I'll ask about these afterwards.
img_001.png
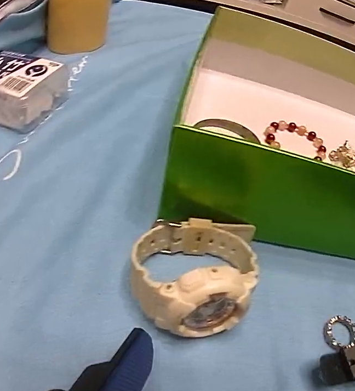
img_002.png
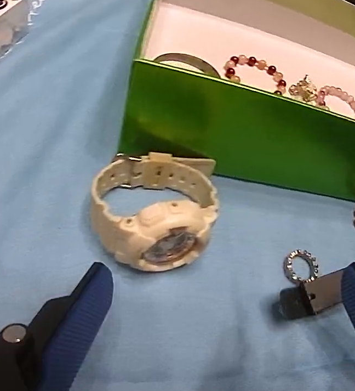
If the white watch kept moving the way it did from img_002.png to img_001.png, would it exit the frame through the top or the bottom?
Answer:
The bottom
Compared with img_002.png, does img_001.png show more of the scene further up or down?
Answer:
Up
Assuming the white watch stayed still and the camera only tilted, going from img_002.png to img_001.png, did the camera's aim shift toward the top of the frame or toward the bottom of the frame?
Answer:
Toward the top of the frame
